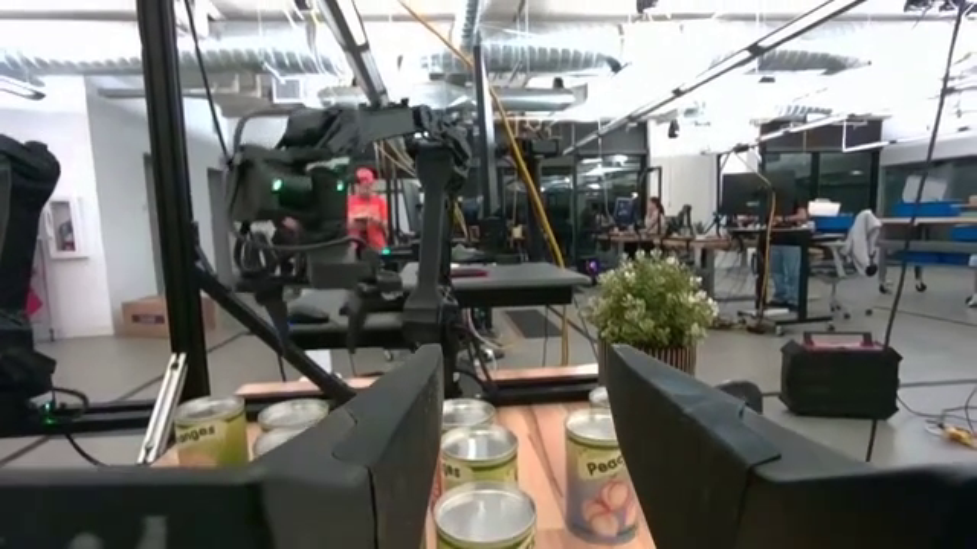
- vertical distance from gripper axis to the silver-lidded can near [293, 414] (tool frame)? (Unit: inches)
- Down by 9.3 inches
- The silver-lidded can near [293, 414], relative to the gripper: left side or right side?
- Left
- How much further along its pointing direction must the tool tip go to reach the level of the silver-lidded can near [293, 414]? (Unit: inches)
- 12.1 inches
